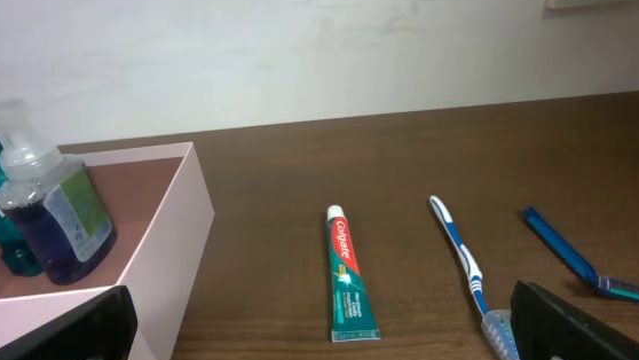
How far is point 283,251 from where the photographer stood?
0.362 metres

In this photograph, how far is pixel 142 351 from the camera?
9.64 inches

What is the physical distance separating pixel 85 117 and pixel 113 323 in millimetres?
661

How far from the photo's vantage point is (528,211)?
36.4 cm

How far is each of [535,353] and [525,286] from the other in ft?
0.047

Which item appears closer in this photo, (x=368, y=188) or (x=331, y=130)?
(x=368, y=188)

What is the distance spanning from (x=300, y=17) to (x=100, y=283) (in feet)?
1.411

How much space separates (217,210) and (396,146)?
10.19 inches

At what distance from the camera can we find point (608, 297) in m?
0.286

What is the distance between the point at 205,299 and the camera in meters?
0.319

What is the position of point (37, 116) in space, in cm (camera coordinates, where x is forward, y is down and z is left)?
(62.4, -11.0, 48.8)

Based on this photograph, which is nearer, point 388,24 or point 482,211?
point 482,211

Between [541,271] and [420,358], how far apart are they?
5.30 inches

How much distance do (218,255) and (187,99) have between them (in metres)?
0.343

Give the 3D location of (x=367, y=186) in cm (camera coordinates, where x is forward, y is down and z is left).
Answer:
(44.5, 0.7, -5.6)

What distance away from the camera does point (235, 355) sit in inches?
10.74

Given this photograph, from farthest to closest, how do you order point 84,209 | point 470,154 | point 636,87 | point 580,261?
point 636,87 → point 470,154 → point 84,209 → point 580,261

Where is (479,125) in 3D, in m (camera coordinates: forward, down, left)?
(0.555, -0.081, -0.238)

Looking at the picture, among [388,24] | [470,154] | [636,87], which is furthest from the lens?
[636,87]

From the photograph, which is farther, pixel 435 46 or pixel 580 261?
pixel 435 46

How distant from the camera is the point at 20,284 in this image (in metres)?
0.349

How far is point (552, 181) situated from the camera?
0.417 m

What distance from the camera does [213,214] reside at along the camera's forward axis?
42.3 cm
